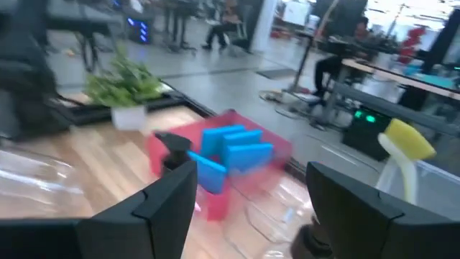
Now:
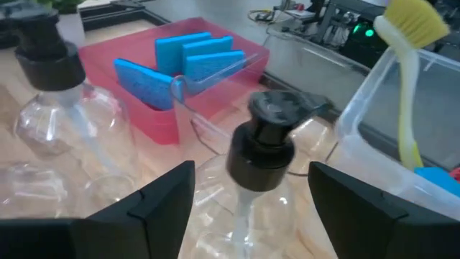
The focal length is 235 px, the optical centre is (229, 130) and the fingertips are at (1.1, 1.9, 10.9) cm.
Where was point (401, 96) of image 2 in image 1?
[406, 197]
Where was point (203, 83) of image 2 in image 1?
[246, 173]
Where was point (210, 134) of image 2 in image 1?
[261, 220]
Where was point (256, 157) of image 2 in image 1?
[314, 250]
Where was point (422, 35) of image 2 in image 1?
[415, 153]
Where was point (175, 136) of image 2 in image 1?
[221, 215]
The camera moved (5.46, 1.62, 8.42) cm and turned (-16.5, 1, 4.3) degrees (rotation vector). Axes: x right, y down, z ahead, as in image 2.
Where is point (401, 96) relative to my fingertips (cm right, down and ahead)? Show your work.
Same point in image 1: (406, 197)
Lens distortion: small, but the shift is too small to rely on once the turn is undone
Estimated depth ~ 26.5 cm
Right of the camera ~ 19.6 cm
Down from the camera ~ -3.9 cm
From the fingertips = (right, down, depth) - fingertips = (19.6, -3.9, 26.5) - (1.1, 1.9, 10.9) = (18.5, -5.8, 15.6) cm
Would the fingertips close on that exact spot? no
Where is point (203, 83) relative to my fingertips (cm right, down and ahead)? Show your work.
Same point in image 1: (246, 173)
Lens distortion: small
Corrected for the turn = (246, 173) rotated by (16.5, -1, -4.3) degrees = (242, 104)
Shift in x = 242 - 203 = 39 px
Pixels from centre = 242 - 229 = 13 px
Depth = (focal length * move right - pixels from centre * move ahead) / shift = (235 * 5.46 - 13 * 8.42) / 39 = (1283.1 - 109.46) / 39 = 1173.64 / 39 = 30.1 cm
Right of the camera = (x - centre x) * depth / focal length = (203 - 229) * 30.1 / 235 = -3.3 cm
Down from the camera = (y - centre y) * depth / focal length = (83 - 130) * 30.1 / 235 = -6.0 cm
From the fingertips = (right, down, depth) - fingertips = (-3.3, -6.0, 30.1) - (1.1, 1.9, 10.9) = (-4.4, -7.9, 19.2) cm
Would the fingertips close on that exact spot? no
